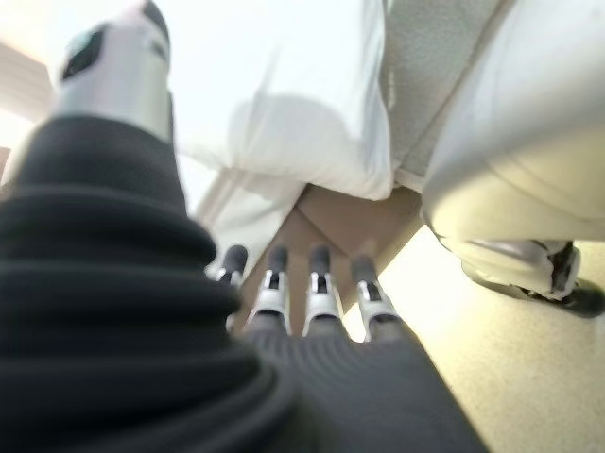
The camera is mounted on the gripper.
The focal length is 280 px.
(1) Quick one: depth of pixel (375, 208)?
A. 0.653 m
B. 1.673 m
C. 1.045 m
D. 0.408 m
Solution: D
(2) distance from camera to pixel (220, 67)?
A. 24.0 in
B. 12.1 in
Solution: B
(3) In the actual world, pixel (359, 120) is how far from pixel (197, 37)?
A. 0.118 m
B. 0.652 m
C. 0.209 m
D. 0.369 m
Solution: C
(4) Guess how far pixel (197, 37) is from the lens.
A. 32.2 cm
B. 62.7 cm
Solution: A
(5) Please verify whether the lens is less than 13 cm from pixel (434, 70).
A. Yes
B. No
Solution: B
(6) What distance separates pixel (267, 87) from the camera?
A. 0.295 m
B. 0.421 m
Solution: A
